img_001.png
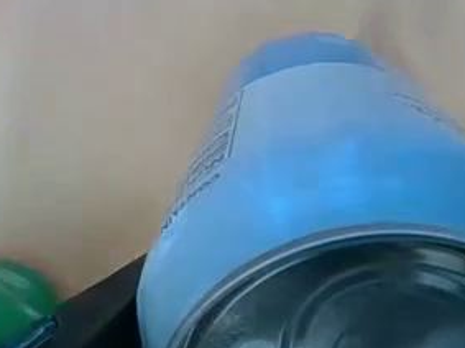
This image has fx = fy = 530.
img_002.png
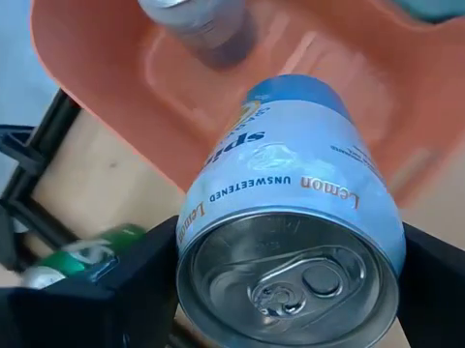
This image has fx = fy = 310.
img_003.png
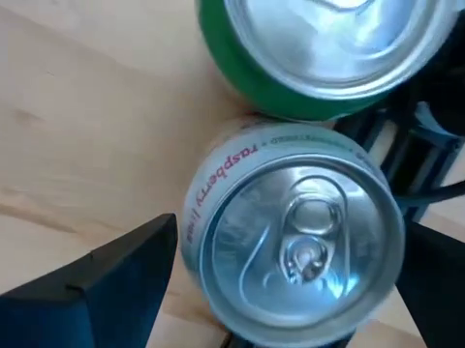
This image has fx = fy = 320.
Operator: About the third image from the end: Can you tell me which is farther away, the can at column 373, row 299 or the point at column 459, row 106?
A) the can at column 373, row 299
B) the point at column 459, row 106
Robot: B)
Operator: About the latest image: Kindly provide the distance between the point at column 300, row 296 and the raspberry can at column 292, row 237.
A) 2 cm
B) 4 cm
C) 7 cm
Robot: A)
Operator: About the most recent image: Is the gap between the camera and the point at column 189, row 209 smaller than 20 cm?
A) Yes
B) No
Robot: A)
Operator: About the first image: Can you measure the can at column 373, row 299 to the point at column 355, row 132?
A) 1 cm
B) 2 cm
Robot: B)
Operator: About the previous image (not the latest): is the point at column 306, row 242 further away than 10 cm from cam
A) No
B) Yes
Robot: A)
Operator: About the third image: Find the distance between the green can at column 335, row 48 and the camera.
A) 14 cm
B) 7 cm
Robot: B)
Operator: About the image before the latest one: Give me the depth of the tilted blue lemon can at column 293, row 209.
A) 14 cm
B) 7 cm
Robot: B)
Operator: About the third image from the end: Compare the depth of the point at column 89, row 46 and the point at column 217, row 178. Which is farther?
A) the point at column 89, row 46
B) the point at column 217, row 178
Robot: A)
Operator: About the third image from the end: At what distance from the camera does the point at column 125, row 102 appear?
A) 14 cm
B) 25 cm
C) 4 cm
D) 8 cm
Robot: B)
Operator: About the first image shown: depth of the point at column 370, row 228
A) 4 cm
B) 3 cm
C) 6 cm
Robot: C)
